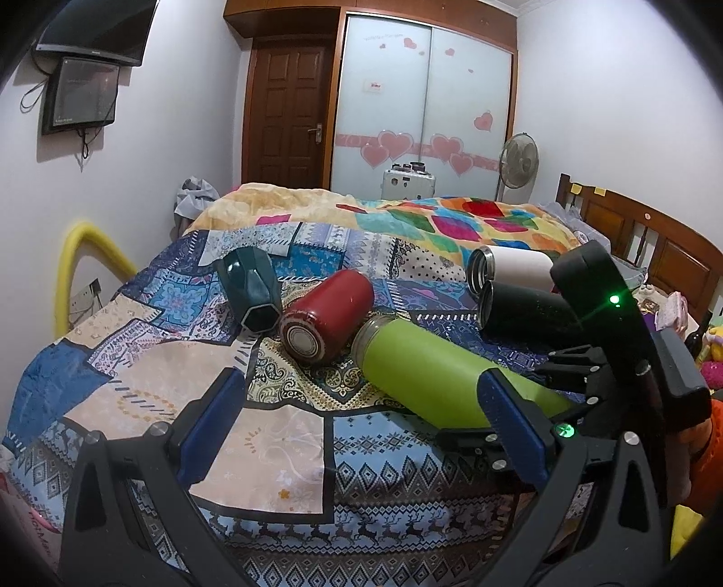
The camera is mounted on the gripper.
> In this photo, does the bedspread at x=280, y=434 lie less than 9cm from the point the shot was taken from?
Nope.
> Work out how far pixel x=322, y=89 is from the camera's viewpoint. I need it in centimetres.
215.3cm.
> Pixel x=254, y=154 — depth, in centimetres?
243.1cm.
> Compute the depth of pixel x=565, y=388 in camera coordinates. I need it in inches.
5.8in.
